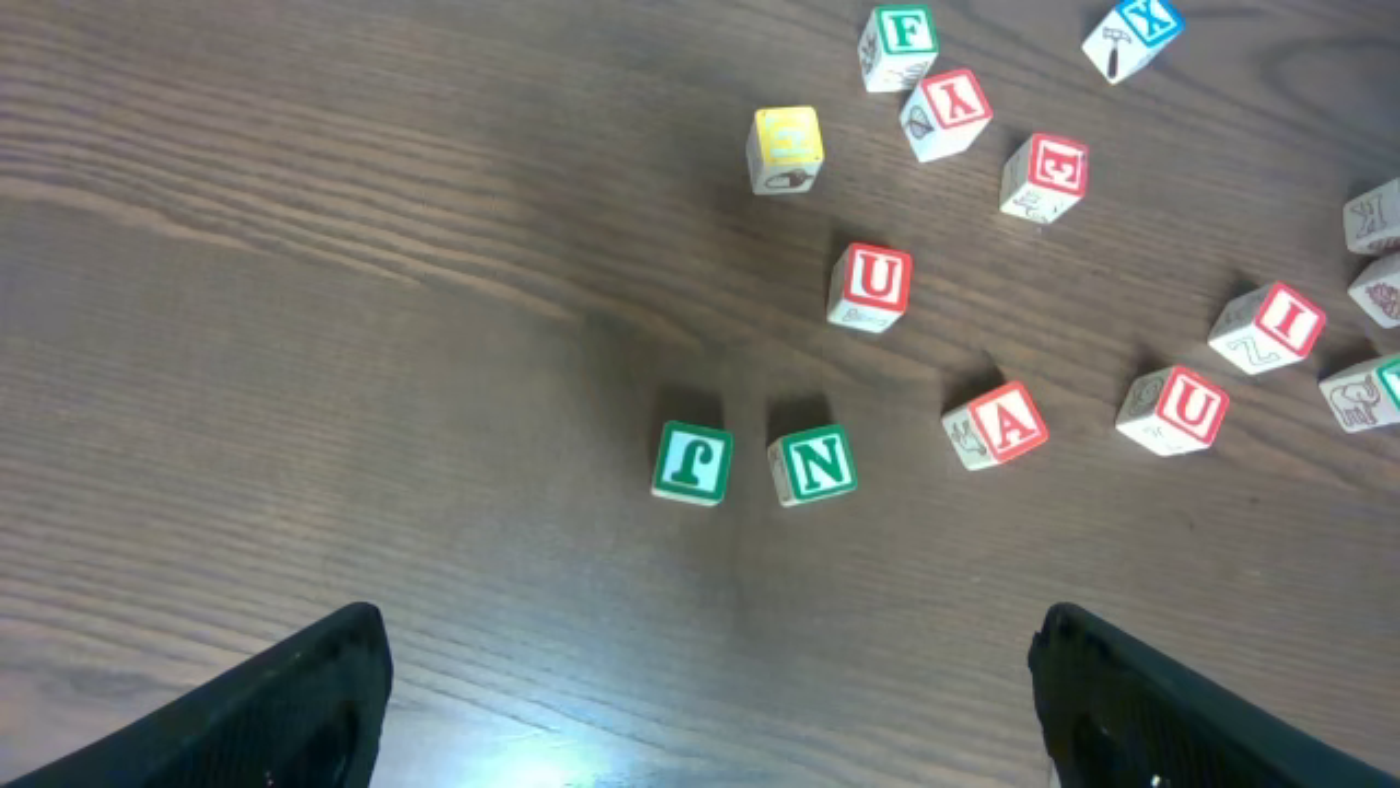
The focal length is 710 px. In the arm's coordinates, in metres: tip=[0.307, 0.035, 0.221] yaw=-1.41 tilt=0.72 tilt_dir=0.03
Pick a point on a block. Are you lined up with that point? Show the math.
Block: pixel (1272, 325)
Spot straight below the gripper: (642, 601)
Gap right in the picture: about 0.301 m
Gap up in the picture: about 0.131 m
Picture right, in the arm's axes = (cos(yaw), sin(yaw)) = (cos(-1.41), sin(-1.41)) = (0.160, -0.987)
Picture up, in the arm's axes = (-sin(yaw), cos(yaw)) = (0.987, 0.160)
Move = gap right * picture right + gap up * picture up = 0.301 * (0.160, -0.987) + 0.131 * (0.987, 0.160) = (0.177, -0.276) m
New position = tip + move = (0.307, 0.035) + (0.177, -0.276) = (0.484, -0.241) m
Distance to move = sqrt(0.177^2 + (-0.276)^2) = 0.328 m
Lined up (within 0.02 m)? 0.328 >= 0.02, so no
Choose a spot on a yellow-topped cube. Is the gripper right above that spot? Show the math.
Yellow-topped cube: pixel (784, 152)
Spot straight below the gripper: (642, 601)
Gap right in the picture: about 0.060 m
Gap up in the picture: about 0.208 m
Picture right, in the arm's axes = (cos(yaw), sin(yaw)) = (cos(-1.41), sin(-1.41)) = (0.160, -0.987)
Picture up, in the arm's axes = (-sin(yaw), cos(yaw)) = (0.987, 0.160)
Move = gap right * picture right + gap up * picture up = 0.060 * (0.160, -0.987) + 0.208 * (0.987, 0.160) = (0.215, -0.026) m
New position = tip + move = (0.307, 0.035) + (0.215, -0.026) = (0.522, 0.009) m
Distance to move = sqrt(0.215^2 + (-0.026)^2) = 0.217 m
Lined up (within 0.02 m)? 0.217 >= 0.02, so no
